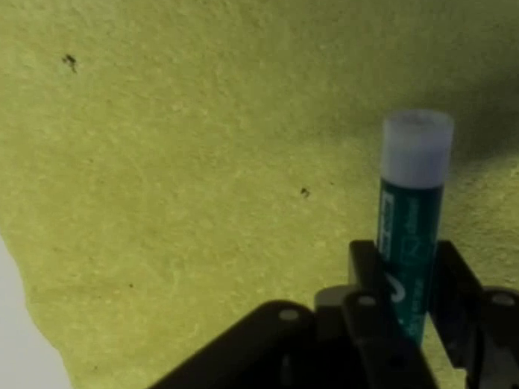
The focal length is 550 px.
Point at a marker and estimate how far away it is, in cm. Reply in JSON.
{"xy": [416, 129], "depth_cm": 14.7}
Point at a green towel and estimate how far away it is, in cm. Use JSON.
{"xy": [164, 71], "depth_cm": 21.8}
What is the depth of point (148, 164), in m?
0.235
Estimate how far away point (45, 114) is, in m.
0.237
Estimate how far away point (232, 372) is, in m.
0.100
